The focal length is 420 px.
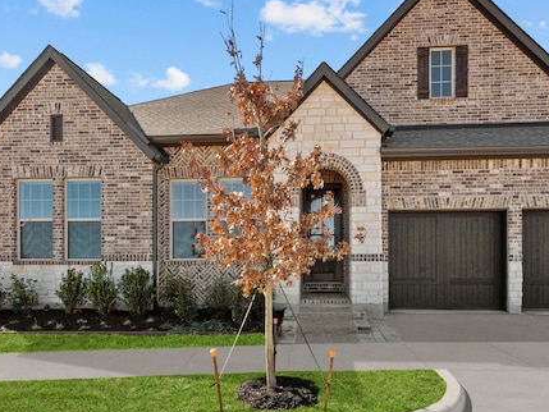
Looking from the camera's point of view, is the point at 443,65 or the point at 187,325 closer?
the point at 187,325

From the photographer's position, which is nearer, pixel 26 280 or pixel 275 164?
pixel 275 164

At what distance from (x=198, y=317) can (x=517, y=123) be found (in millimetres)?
9837

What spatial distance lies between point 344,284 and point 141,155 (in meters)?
6.06

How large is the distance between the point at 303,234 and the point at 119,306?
6.82 m

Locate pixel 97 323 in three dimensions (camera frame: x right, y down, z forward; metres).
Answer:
(-3.90, 2.60, 9.36)

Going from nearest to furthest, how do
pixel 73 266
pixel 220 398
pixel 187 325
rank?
pixel 220 398 → pixel 187 325 → pixel 73 266

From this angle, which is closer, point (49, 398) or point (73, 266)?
point (49, 398)

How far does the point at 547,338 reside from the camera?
7.44m

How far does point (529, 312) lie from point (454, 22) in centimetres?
800

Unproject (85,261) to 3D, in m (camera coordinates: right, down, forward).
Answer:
(-4.71, 1.40, 10.60)

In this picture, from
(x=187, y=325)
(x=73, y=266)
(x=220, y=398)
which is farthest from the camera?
(x=73, y=266)

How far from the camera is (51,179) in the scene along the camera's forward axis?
1095 centimetres

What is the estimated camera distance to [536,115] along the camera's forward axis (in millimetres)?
11270

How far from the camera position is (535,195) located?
31.9 feet

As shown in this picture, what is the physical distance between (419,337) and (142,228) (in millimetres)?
6910

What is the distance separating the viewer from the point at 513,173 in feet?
32.1

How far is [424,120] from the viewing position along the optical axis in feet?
37.9

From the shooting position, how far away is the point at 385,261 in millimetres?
9850

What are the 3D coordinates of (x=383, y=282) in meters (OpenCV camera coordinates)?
(2.58, 1.80, 9.70)

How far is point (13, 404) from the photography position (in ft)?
15.9

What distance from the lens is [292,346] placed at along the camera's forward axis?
726 cm

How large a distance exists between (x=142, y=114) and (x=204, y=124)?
293 centimetres
